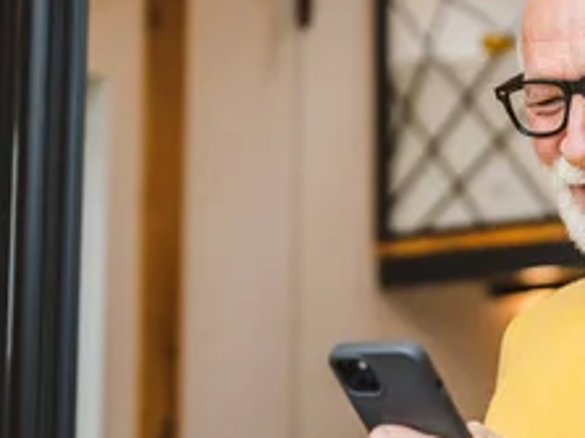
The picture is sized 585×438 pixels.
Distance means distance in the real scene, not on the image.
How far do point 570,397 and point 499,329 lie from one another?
27 centimetres

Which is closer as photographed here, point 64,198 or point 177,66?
point 64,198

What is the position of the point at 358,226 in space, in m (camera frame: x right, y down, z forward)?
(0.14, 0.02, 3.49)

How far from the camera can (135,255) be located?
10.4 feet

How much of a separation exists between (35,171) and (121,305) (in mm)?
1703

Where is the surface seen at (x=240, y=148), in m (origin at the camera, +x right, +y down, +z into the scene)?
(-0.11, -0.15, 3.45)

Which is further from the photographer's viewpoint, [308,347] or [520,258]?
[308,347]

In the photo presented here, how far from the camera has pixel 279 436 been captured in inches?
131

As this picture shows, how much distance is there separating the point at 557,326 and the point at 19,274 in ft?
1.52

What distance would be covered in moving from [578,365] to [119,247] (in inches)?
77.5

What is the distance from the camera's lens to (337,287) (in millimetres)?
3473

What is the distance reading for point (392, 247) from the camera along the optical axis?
332cm

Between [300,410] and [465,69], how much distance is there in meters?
0.96

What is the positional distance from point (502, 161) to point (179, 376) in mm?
1055

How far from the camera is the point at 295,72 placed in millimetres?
3572

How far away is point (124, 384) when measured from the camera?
3098 mm

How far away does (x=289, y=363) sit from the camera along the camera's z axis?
344cm

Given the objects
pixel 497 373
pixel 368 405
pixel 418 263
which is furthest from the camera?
pixel 418 263

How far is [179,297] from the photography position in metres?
3.25

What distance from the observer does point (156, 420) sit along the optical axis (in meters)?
3.17

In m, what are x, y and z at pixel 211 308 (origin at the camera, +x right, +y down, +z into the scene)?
(-0.17, 0.18, 3.32)

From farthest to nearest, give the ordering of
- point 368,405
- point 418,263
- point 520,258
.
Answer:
point 418,263
point 520,258
point 368,405

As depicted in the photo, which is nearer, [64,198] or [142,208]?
[64,198]
